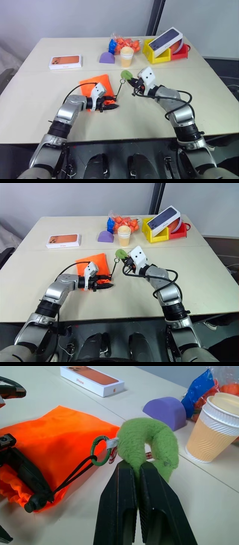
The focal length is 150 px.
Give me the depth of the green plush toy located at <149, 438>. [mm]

110 millimetres

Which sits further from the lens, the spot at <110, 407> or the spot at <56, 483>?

The spot at <110, 407>

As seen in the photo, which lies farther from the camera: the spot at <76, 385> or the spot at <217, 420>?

The spot at <76, 385>

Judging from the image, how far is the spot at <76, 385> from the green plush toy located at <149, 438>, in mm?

422 millimetres

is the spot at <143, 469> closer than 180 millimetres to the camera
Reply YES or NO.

YES

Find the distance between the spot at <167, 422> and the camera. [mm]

341 millimetres

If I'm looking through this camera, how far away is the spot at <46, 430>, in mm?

238 millimetres

